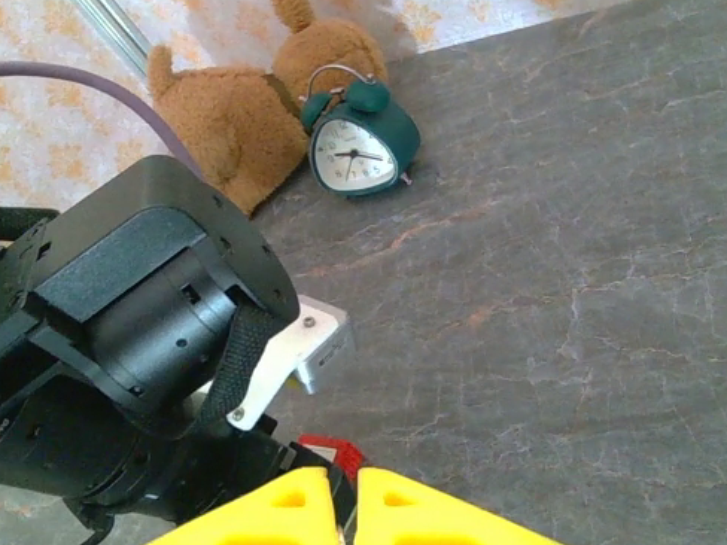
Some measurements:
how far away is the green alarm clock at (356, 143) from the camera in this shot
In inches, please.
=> About 19.3 in.
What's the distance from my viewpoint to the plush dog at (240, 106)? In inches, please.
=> Roughly 21.7 in from the viewpoint.
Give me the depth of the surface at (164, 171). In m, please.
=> About 0.179 m from the camera.
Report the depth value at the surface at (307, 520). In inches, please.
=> I'd estimate 2.9 in.
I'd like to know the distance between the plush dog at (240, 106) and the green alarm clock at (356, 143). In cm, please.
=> 13.5 cm
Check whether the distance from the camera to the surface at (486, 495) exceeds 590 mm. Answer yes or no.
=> No.
